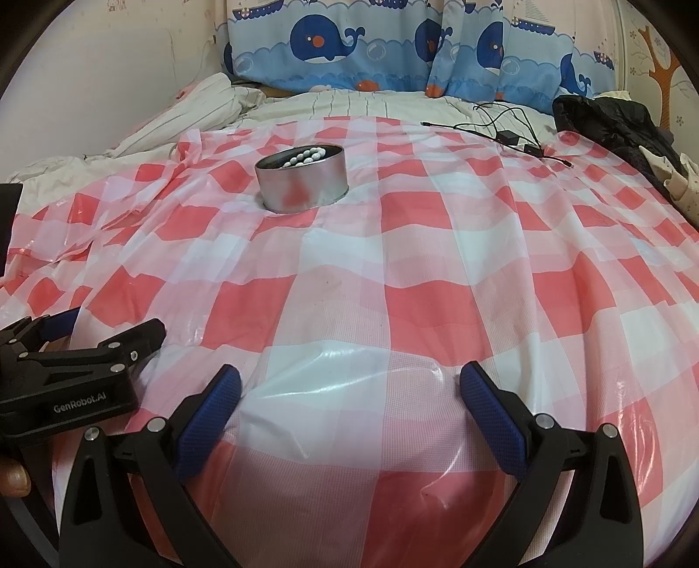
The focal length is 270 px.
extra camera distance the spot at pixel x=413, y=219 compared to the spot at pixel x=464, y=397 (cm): 10
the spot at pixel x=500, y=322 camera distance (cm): 13
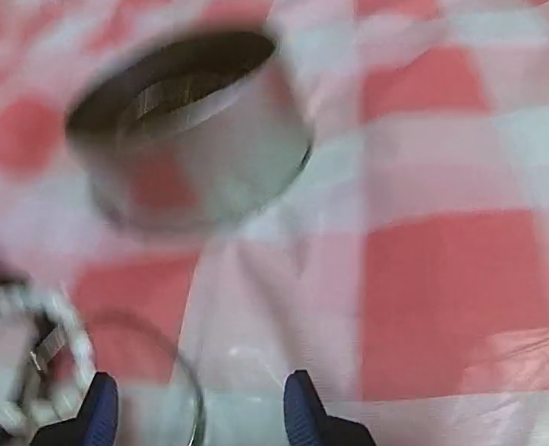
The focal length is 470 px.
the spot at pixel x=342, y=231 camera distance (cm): 15
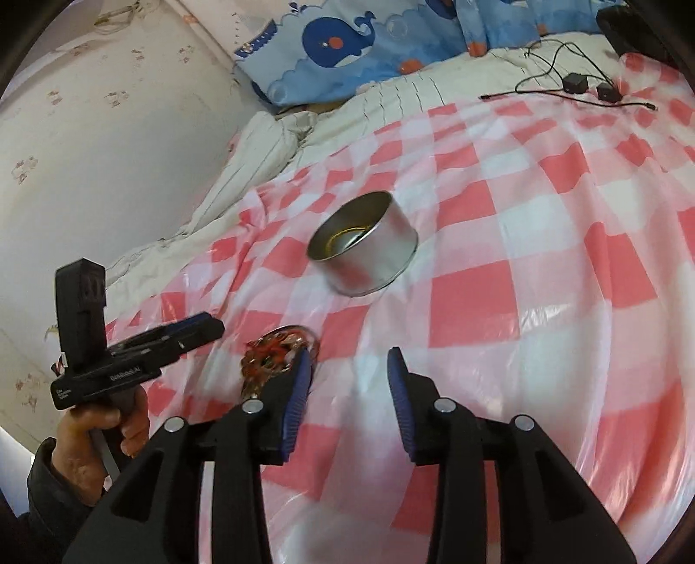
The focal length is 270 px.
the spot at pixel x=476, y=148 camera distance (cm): 27
